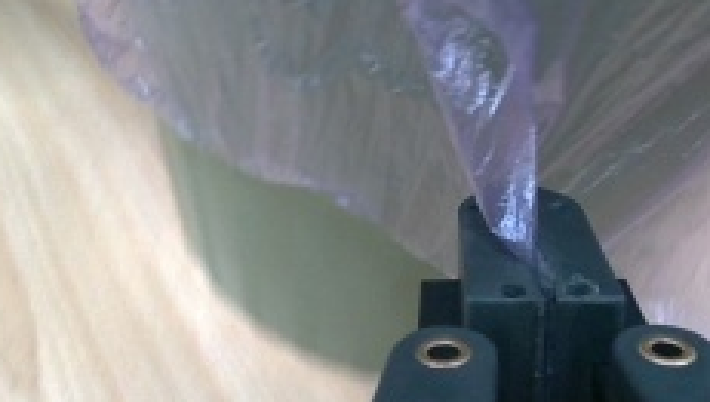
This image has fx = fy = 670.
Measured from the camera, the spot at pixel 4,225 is 22 cm away.
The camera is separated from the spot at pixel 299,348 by 20 cm.
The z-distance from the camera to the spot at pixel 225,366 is 19 cm.
